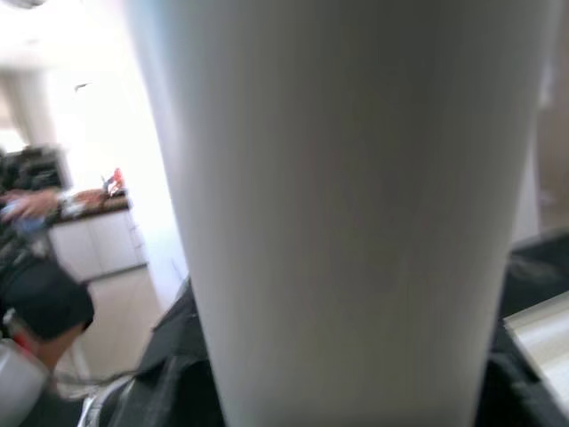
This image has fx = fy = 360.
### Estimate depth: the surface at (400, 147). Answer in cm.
about 4.2 centimetres

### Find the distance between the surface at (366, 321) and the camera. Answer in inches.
about 2.0 inches

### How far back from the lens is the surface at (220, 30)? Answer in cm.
about 4.1 centimetres

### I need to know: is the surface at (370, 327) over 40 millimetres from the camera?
yes

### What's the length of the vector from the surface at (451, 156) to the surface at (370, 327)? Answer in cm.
about 2.6 centimetres

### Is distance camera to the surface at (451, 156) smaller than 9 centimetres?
yes

